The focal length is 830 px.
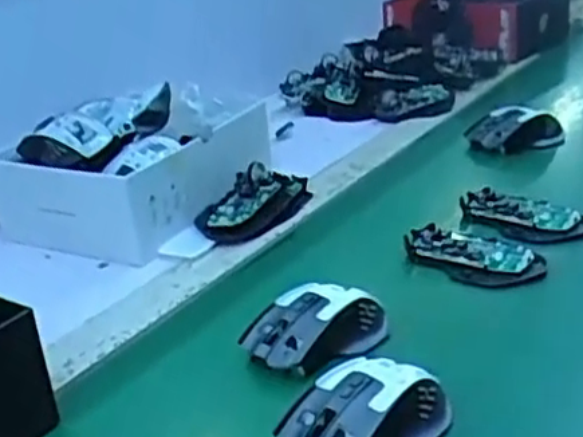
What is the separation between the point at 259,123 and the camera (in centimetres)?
92.7

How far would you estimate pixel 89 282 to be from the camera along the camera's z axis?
747 millimetres

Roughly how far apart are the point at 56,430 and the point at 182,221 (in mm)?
297

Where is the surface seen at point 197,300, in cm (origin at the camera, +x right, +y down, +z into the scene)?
(-7.6, 6.6, 66.8)

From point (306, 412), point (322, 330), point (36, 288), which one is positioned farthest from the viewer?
point (36, 288)

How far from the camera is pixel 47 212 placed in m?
0.808

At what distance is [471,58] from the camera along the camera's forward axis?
47.46 inches

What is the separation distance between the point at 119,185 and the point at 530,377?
37.8 cm

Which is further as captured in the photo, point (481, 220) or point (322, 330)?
point (481, 220)

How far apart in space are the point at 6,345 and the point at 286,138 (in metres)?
0.581

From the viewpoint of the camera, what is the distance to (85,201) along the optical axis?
2.528ft

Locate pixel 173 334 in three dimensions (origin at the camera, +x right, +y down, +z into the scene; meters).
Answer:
(-0.090, 0.089, 0.635)

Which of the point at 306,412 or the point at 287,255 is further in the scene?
the point at 287,255

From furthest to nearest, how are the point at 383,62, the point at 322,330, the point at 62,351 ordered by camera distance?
1. the point at 383,62
2. the point at 62,351
3. the point at 322,330

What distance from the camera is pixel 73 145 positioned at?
797 millimetres

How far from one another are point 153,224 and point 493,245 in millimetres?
302

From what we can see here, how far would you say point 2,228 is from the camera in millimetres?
849

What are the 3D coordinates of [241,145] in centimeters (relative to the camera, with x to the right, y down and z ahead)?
(-5.2, -7.7, 87.0)

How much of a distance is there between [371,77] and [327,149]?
17.2cm

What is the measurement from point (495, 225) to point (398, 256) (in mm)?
95

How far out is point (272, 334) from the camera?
0.582 m

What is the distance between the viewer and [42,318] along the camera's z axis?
2.337 ft

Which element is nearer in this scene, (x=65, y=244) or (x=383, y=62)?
(x=65, y=244)
